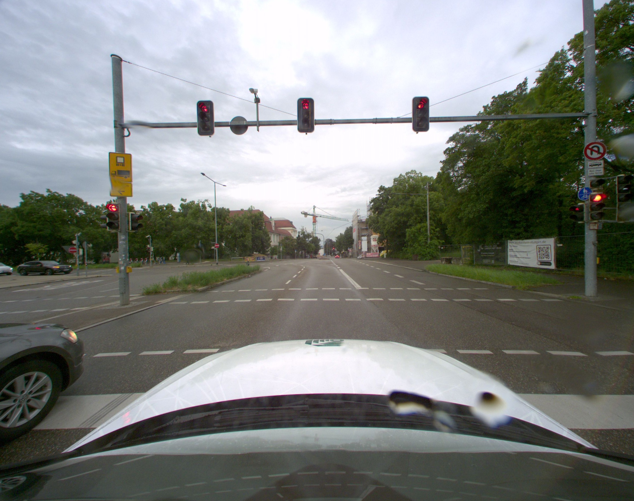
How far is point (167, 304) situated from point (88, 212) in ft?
181

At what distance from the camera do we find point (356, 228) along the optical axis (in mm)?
77044

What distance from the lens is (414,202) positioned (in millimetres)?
35689

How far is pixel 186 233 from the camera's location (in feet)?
159

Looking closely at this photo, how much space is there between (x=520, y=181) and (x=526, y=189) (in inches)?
23.7

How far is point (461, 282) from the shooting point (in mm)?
11611

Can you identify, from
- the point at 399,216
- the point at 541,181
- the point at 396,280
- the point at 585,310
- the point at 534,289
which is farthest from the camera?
the point at 399,216

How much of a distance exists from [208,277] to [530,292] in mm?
13018

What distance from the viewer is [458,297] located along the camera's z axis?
7.80 meters

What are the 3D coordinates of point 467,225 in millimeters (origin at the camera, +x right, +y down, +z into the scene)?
(12464, -1974, 20190)

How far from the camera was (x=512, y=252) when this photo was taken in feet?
53.8

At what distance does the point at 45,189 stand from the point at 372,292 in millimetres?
60386

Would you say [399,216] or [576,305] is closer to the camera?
[576,305]

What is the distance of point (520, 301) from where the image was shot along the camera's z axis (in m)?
7.05

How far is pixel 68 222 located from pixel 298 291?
58294mm

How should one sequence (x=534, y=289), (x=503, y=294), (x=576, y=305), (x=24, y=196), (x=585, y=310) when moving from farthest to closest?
(x=24, y=196)
(x=534, y=289)
(x=503, y=294)
(x=576, y=305)
(x=585, y=310)

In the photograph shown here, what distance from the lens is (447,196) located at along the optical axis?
2034 centimetres

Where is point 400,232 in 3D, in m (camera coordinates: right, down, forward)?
(12.84, -2.76, 38.56)

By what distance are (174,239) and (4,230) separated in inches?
974

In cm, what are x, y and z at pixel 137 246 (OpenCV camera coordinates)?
(-3640, -49, 4699)

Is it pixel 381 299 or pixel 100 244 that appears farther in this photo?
pixel 100 244

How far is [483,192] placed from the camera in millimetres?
14769
